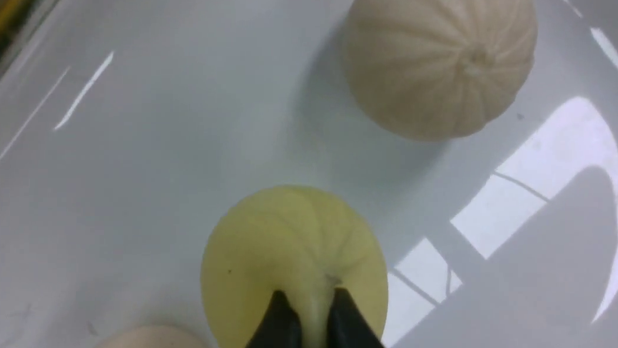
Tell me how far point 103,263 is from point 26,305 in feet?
0.094

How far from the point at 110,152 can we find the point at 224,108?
0.039 m

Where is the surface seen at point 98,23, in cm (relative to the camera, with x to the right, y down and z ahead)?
(-5.8, -4.1, 14.5)

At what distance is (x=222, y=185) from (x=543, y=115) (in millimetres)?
112

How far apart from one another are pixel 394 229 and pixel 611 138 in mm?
82

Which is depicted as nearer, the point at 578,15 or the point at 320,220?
the point at 320,220

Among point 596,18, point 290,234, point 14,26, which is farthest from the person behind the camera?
point 596,18

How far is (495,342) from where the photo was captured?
0.213 meters

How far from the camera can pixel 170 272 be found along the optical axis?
0.609ft

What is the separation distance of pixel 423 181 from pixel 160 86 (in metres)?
0.094

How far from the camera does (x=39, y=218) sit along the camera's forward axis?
16.7 cm

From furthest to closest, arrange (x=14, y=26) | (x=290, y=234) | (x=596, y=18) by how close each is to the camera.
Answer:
(x=596, y=18), (x=14, y=26), (x=290, y=234)

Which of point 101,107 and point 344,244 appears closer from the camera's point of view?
point 344,244

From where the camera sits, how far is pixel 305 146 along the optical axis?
17.7 cm

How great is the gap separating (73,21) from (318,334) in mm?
105

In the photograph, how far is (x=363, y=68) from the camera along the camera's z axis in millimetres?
150

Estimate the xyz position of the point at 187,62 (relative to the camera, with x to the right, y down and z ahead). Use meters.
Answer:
(-0.037, -0.034, 0.161)

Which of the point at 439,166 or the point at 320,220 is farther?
the point at 439,166

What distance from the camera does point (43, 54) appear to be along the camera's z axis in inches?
5.59

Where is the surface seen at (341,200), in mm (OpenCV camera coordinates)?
(8, 7, 135)

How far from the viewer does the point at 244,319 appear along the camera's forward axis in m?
0.125

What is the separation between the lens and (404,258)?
19.7cm

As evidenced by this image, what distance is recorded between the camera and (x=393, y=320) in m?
0.204
